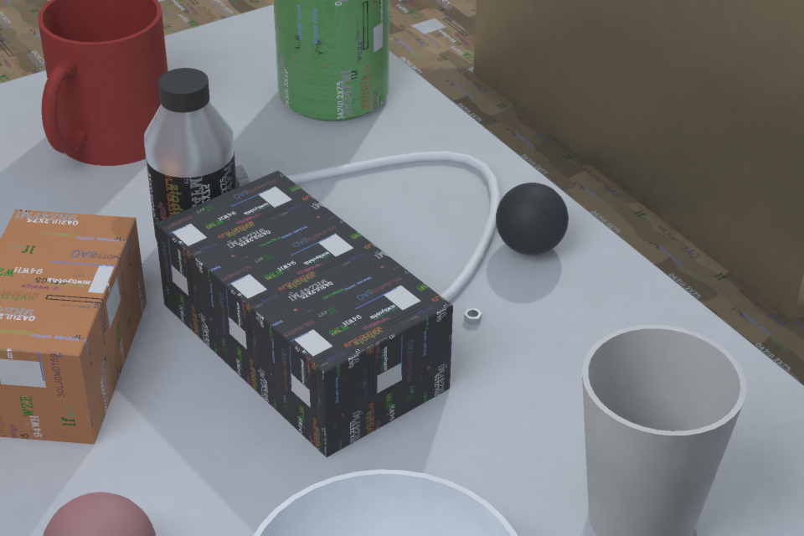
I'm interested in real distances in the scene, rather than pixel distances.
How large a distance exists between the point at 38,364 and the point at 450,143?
15.17 inches

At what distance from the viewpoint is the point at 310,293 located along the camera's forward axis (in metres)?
0.840

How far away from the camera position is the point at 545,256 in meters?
0.973

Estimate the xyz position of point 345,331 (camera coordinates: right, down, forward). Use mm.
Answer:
(-31, 34, 815)

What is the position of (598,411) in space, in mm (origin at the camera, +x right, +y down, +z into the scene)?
(95, 69, 720)

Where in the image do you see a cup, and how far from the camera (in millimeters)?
[660, 396], 784 millimeters

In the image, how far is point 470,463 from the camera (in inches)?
32.56

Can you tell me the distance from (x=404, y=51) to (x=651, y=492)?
73.15 inches

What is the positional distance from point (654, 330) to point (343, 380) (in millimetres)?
168

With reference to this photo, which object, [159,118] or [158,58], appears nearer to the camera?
[159,118]

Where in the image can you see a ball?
(532,219)

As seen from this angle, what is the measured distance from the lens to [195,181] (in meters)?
0.910

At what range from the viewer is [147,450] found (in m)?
0.832

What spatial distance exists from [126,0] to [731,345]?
19.08 inches

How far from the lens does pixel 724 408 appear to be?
75.3 cm

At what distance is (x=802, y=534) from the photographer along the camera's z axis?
78.8 centimetres

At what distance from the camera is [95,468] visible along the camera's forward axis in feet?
2.695

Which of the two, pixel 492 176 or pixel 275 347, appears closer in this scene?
pixel 275 347
